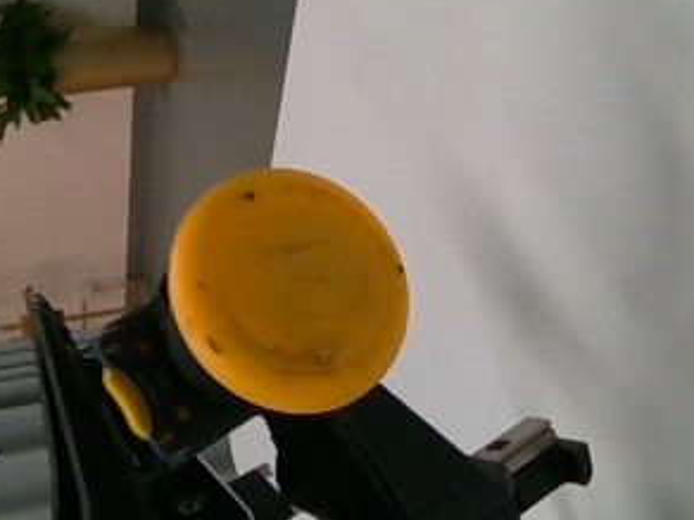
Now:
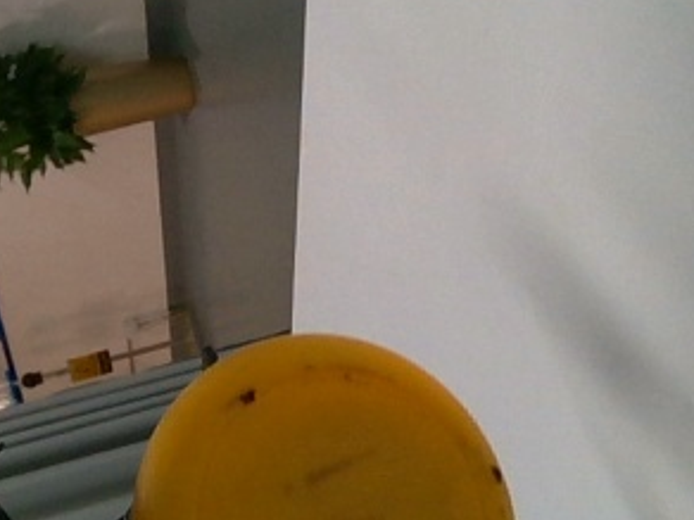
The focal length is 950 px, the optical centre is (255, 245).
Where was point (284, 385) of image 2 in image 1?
[273, 193]
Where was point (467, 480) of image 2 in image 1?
[381, 268]
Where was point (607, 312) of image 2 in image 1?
[523, 264]
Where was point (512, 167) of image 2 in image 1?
[460, 138]
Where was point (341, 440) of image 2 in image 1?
[305, 230]
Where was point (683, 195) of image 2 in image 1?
[590, 167]
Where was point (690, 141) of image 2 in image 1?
[599, 122]
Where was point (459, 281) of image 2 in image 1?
[407, 237]
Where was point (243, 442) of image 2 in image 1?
[245, 222]
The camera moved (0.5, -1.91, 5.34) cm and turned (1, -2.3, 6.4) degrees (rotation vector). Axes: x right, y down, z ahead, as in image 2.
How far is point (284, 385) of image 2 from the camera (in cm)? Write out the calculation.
Match in image 1: (273, 193)
Lens distortion: small
Corrected for the turn = (273, 193) rotated by (-1, 2.3, -6.4) degrees = (306, 206)
Shift in y = 206 - 385 = -179 px
Pixels from centre = 206 - 245 = -39 px
Depth = (focal length * move down - pixels from centre * move ahead) / shift = (950 * (-1.91) - (-39) * 5.34) / (-179) = (-1814.5 - (-208.26)) / (-179) = -1606.24 / (-179) = 9.0 cm
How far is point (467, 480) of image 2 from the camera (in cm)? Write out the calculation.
Match in image 1: (381, 268)
Lens distortion: small
Corrected for the turn = (381, 268) rotated by (-1, 2.3, -6.4) degrees = (423, 268)
Shift in y = 268 - 480 = -212 px
Pixels from centre = 268 - 245 = 23 px
Depth = (focal length * move down - pixels from centre * move ahead) / shift = (950 * (-1.91) - 23 * 5.34) / (-212) = (-1814.5 - 122.82) / (-212) = -1937.32 / (-212) = 9.1 cm
